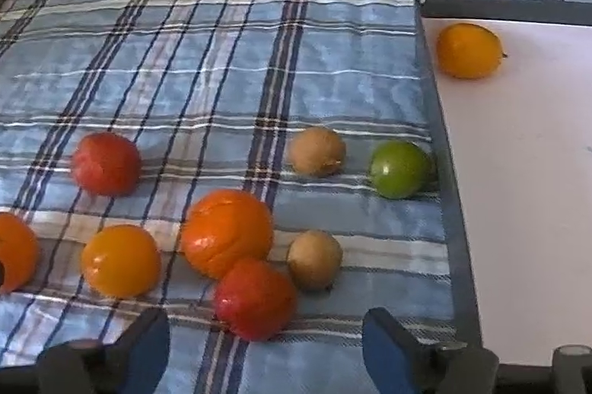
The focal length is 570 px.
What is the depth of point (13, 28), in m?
0.43
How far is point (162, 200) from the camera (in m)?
0.28
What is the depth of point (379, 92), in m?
0.31
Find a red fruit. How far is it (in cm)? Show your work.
Position in the image: (106, 163)
Edges: (71, 164), (141, 164)
Size in pixels = 141 - 71 = 70 px
Physical size ≈ 3.5 cm
Distance = focal length · physical size / size in pixels = 570 · 3.5 / 70 = 28.5 cm
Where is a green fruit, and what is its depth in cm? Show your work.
Position in the image: (398, 173)
Edges: (400, 141), (400, 198)
Size in pixels = 198 - 141 = 57 px
Physical size ≈ 2.6 cm
Distance = focal length · physical size / size in pixels = 570 · 2.6 / 57 = 26.0 cm
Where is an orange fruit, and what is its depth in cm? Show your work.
Position in the image: (119, 262)
Edges: (120, 225), (120, 297)
Size in pixels = 297 - 225 = 72 px
Physical size ≈ 3.0 cm
Distance = focal length · physical size / size in pixels = 570 · 3.0 / 72 = 23.8 cm
